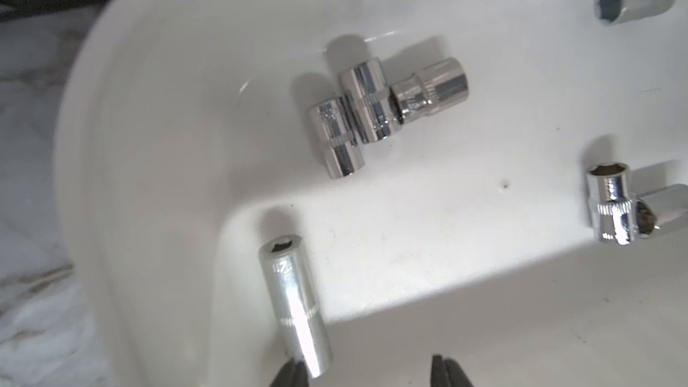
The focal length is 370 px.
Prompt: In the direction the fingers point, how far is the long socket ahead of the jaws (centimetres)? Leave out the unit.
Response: 4.0

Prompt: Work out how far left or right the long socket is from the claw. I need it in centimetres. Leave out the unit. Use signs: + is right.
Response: -2.8

